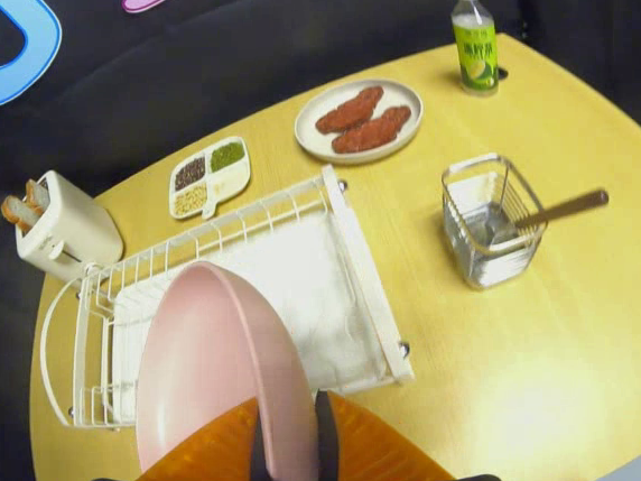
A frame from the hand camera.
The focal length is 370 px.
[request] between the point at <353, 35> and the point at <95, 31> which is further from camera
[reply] The point at <353, 35>
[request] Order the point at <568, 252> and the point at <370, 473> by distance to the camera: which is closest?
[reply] The point at <370, 473>
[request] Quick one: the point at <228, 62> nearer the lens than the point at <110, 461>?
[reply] Nope
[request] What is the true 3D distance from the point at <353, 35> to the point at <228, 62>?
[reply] 10.5 in
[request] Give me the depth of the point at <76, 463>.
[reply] 15.2 in
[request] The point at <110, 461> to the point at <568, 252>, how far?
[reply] 26.6 in
